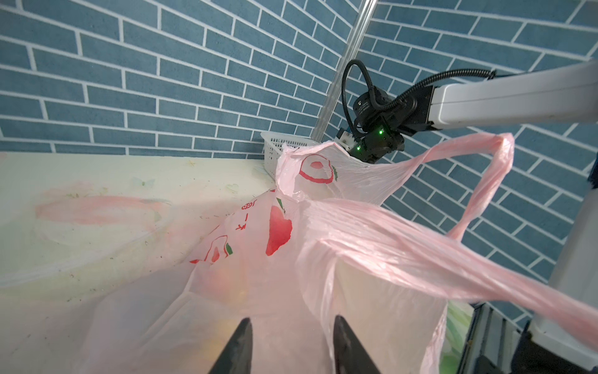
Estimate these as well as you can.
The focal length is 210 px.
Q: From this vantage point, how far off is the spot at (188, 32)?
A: 462 mm
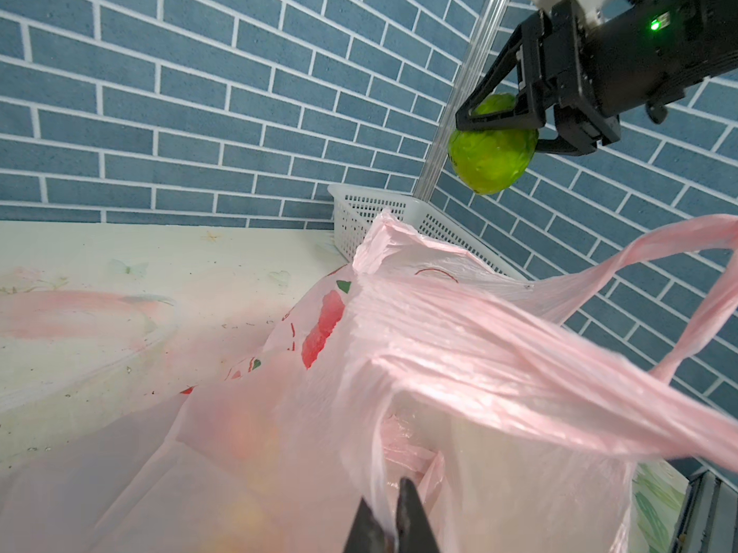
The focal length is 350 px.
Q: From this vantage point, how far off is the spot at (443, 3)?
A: 677 mm
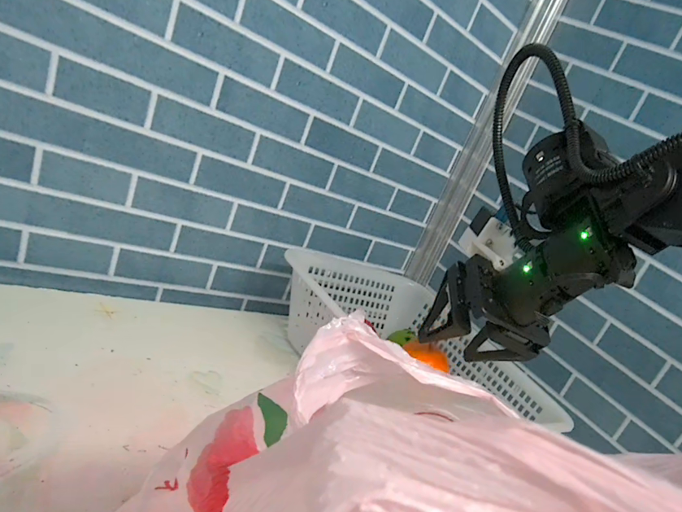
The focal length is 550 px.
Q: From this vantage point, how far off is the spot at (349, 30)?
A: 707 mm
